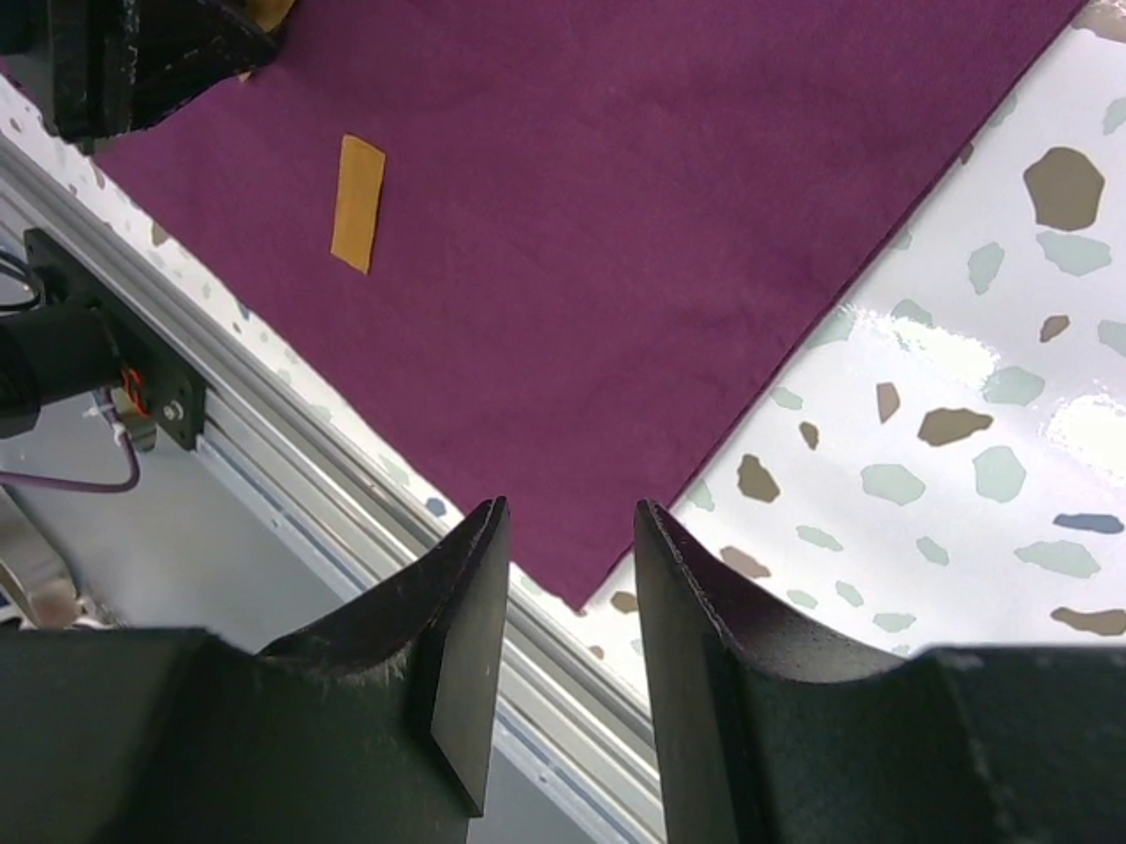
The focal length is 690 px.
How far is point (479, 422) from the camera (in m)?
0.318
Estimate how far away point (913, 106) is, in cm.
17.8
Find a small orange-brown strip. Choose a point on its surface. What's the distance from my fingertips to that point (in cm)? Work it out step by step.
Where the fingertips would meet: at (570, 516), depth ≈ 14.9 cm
Small orange-brown strip: at (361, 162), depth ≈ 29.7 cm
Ahead = object depth - fingertip depth = 29.7 - 14.9 = 14.8 cm
Right of the fingertips ≈ -9.2 cm
Down from the fingertips ≈ -13.5 cm
Distance = √(ahead² + right² + down²) = √(14.8² + (-9.2)² + (-13.5)²) = 22.0 cm
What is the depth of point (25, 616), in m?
0.785
